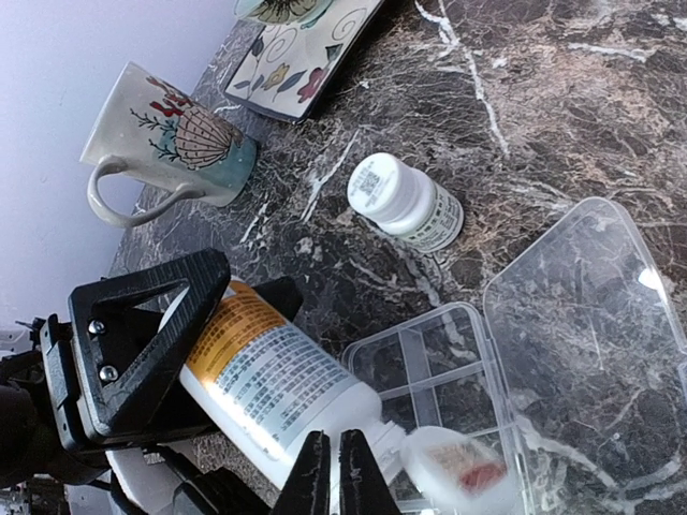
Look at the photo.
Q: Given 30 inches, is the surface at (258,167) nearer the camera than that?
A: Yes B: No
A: A
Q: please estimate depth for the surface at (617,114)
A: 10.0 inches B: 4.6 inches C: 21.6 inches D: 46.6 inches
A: B
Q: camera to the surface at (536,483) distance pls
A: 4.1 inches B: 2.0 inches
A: A
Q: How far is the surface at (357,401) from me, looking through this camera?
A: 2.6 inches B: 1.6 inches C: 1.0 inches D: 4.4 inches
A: D
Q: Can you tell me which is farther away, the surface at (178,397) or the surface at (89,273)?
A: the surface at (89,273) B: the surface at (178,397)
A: A
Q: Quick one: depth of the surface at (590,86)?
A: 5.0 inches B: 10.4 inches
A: A
